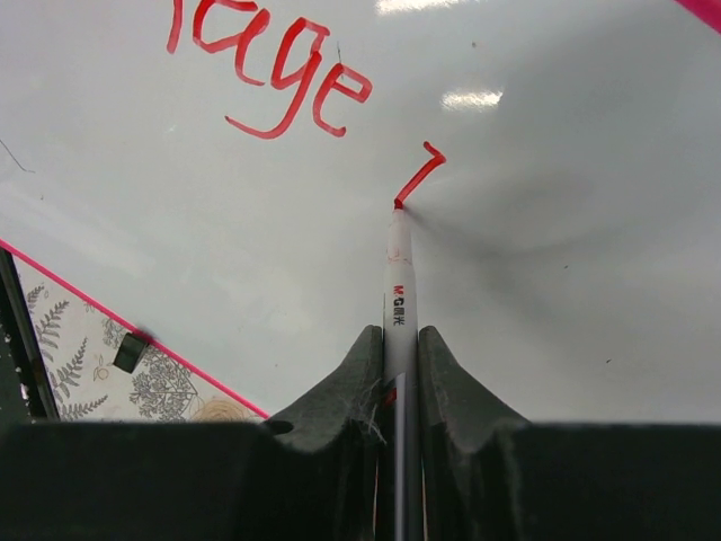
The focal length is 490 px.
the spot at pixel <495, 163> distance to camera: 6.2 inches
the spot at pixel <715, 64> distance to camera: 4.6 inches
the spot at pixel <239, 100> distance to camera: 7.3 inches
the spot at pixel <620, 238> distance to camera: 6.0 inches
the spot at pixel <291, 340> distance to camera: 10.3 inches
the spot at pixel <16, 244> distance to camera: 12.7 inches
